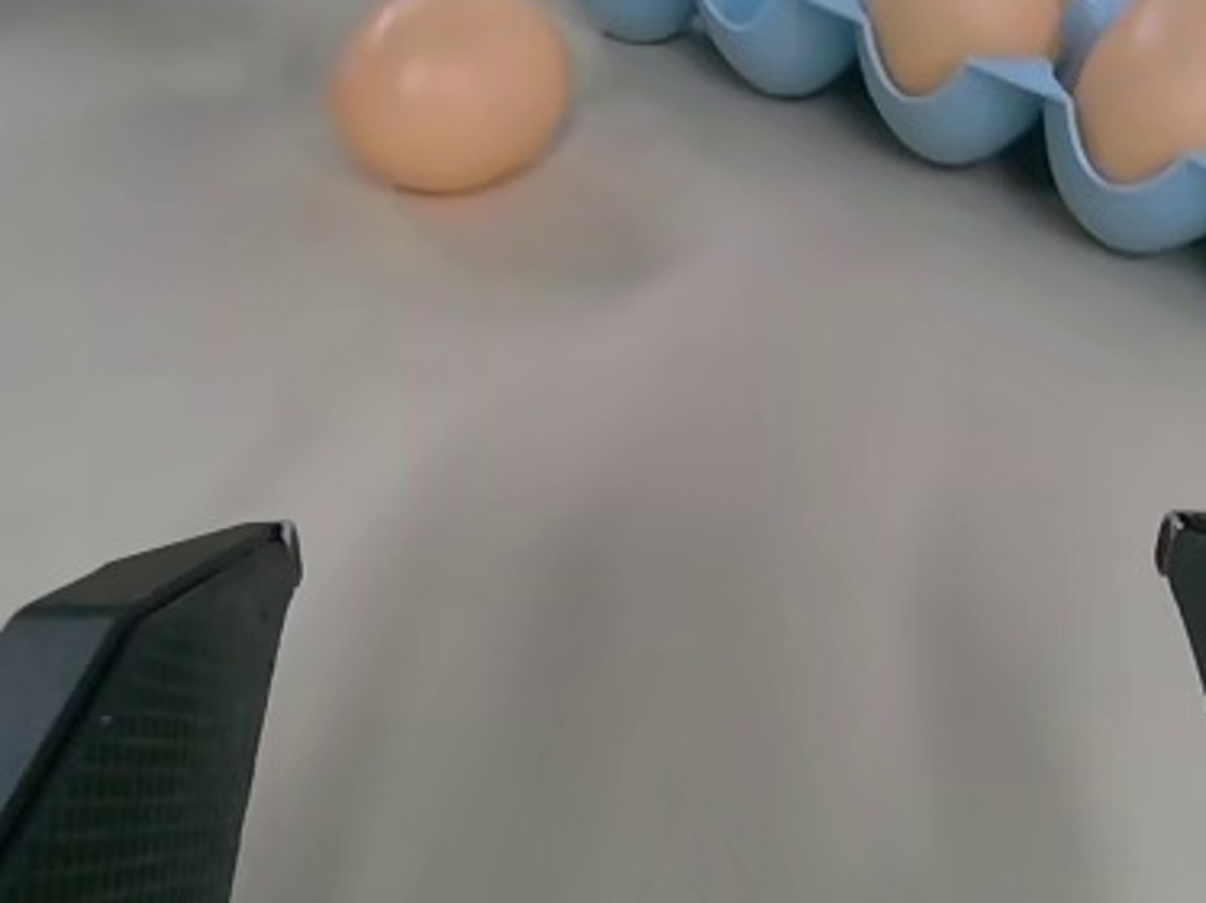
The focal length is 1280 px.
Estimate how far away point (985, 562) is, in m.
0.19
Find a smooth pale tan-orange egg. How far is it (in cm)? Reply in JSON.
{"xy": [453, 79], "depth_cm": 23.5}
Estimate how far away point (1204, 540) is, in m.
0.10
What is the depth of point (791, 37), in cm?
28.0
